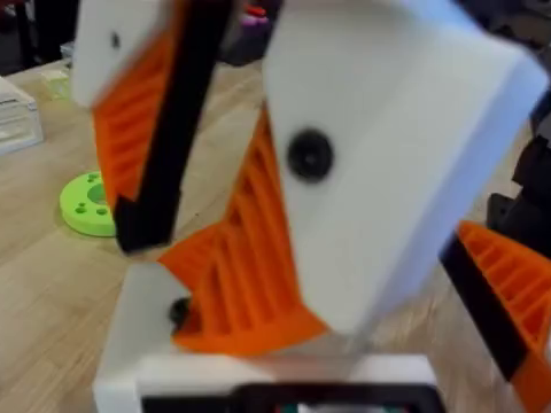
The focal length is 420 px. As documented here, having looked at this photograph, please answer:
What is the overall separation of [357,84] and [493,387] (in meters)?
0.337

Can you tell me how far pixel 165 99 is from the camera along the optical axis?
4.86 inches

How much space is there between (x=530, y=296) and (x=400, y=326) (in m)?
0.216

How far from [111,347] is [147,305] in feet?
0.057

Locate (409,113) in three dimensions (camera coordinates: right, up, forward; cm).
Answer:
(2.5, 1.8, 8.1)

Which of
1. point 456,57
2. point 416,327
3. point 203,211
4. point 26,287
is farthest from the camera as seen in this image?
point 203,211

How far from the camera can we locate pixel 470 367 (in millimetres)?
349

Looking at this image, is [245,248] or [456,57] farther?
[245,248]

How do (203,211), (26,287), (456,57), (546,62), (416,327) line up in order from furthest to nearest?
(546,62) > (203,211) > (416,327) > (26,287) > (456,57)

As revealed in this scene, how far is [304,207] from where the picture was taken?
95 mm

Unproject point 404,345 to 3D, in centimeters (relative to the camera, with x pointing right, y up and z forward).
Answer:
(10.6, -11.5, 35.3)

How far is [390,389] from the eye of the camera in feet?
0.289

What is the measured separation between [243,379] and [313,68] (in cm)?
7.2

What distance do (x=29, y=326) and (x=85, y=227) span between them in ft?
0.335

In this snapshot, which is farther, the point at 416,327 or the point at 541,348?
the point at 416,327

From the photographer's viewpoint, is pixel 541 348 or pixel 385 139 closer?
pixel 385 139

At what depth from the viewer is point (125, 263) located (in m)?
0.362

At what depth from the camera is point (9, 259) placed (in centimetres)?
33.7

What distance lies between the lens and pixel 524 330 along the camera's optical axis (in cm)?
17.6

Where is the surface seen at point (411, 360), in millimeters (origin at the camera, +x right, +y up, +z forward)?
(29, -33, 92)

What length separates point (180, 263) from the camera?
17.2 cm

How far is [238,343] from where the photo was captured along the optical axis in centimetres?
12.0
